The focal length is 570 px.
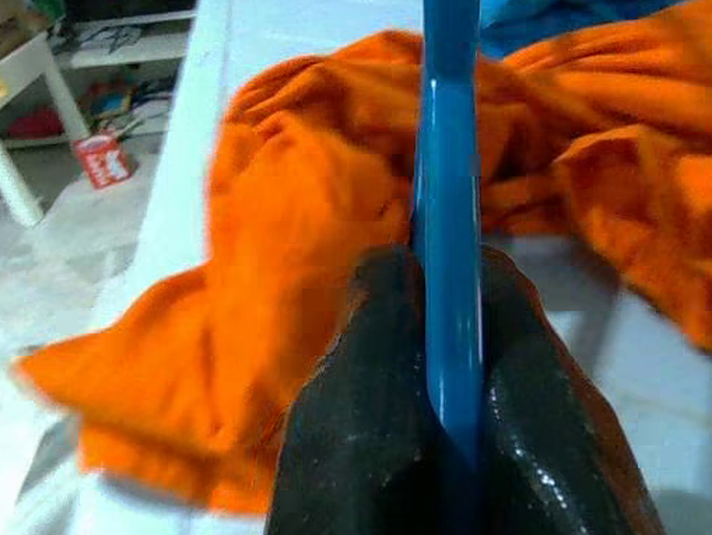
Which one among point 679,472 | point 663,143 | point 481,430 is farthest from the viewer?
point 663,143

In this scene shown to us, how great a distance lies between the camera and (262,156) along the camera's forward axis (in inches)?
6.77

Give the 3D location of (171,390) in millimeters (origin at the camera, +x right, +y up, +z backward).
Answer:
(-47, -31, -151)

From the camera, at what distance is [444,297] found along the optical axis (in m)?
0.067

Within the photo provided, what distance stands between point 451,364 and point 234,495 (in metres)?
0.102

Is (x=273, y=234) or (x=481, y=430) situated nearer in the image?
(x=481, y=430)

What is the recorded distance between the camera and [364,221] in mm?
152

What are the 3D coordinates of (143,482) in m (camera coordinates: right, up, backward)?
(-0.053, -0.054, -0.152)

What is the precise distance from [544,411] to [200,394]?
0.109 meters

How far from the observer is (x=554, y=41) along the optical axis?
0.781 feet

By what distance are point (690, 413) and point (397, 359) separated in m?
0.125

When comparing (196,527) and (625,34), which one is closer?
(196,527)

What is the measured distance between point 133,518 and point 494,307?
11.6cm

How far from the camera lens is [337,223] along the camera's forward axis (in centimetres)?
15.0

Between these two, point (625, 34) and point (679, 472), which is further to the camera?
point (625, 34)

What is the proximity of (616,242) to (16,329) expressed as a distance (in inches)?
57.67

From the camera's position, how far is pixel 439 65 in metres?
0.081

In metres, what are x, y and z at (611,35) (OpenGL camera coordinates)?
(0.106, 0.096, -0.227)

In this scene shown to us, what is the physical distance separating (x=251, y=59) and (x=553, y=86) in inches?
10.17

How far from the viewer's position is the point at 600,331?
17.4 centimetres

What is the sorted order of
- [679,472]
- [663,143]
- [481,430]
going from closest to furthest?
1. [481,430]
2. [679,472]
3. [663,143]

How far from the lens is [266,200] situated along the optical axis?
0.529 ft

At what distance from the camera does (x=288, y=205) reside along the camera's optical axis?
156mm
